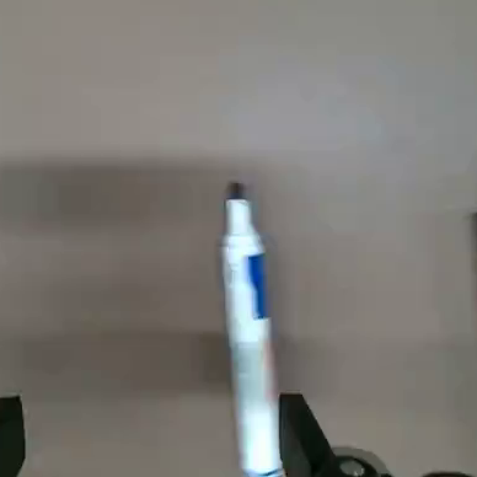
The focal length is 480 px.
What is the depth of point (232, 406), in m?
0.223
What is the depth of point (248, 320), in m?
0.207
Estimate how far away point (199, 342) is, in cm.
21.9
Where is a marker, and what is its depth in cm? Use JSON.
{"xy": [244, 250], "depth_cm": 20.5}
